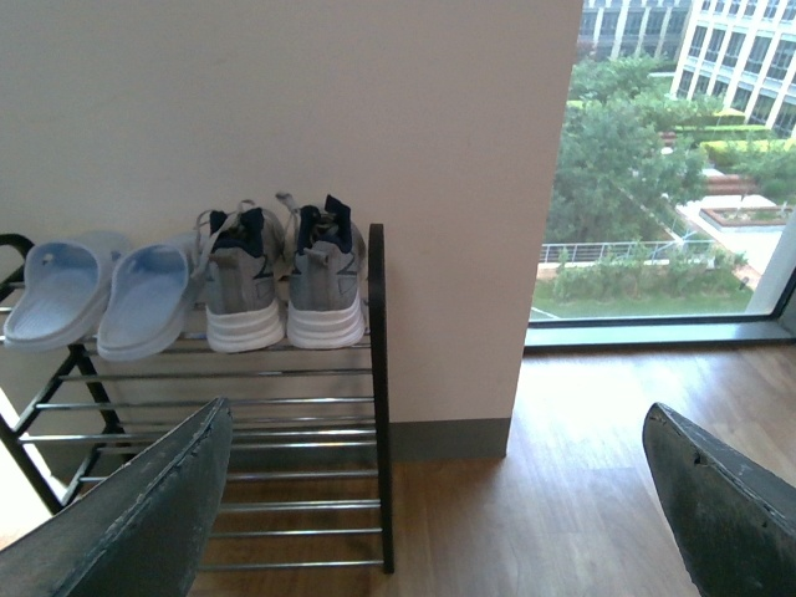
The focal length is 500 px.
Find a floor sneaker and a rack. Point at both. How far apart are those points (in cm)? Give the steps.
Floor sneaker: at (244, 248), depth ≈ 50.6 cm
Rack: at (307, 496), depth ≈ 94.2 cm
Difference across the image ≈ 42.5 cm
Depth difference = 94.2 - 50.6 = 43.6 cm
Straight-line distance = sqrt(difference across the image^2 + depth difference^2) = sqrt(42.5^2 + 43.6^2) = 60.9 cm
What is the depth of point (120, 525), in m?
0.07
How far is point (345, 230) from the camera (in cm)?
50.8
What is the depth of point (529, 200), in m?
0.67
